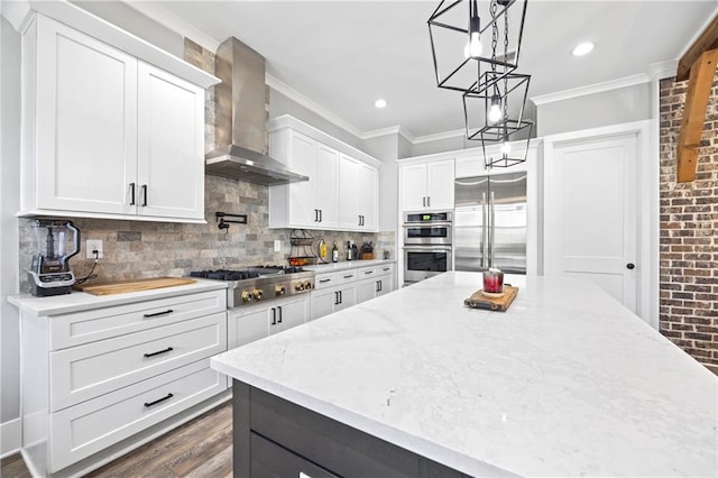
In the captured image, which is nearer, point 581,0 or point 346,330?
point 346,330

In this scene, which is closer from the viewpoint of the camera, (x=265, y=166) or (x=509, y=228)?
(x=265, y=166)

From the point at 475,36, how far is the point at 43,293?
7.66 feet

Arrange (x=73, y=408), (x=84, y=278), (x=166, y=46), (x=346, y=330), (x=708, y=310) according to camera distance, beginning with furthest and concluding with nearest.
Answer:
(x=708, y=310), (x=166, y=46), (x=84, y=278), (x=73, y=408), (x=346, y=330)

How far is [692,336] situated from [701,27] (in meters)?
2.69

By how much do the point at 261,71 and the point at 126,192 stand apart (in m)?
1.68

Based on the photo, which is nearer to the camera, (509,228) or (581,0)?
(581,0)

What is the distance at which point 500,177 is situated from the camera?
12.6 ft

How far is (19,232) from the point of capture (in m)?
1.76

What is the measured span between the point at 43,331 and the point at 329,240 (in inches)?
116

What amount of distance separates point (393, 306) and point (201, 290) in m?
1.37

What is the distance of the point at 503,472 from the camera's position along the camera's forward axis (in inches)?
16.6

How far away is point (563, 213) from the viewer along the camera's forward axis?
11.8 ft

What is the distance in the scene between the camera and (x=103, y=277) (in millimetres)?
2033

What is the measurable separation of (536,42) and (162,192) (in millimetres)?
3244

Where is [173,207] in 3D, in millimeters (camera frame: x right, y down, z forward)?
(-1302, -224, 2184)

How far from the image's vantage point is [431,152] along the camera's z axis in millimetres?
5129

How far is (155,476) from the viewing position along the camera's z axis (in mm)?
1583

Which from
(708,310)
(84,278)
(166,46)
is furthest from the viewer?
(708,310)

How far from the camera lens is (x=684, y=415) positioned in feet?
1.74

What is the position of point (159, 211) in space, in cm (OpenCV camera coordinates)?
(-135, -19, 211)

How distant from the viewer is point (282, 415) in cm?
69

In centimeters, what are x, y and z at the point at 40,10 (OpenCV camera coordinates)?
(-163, -117, 159)
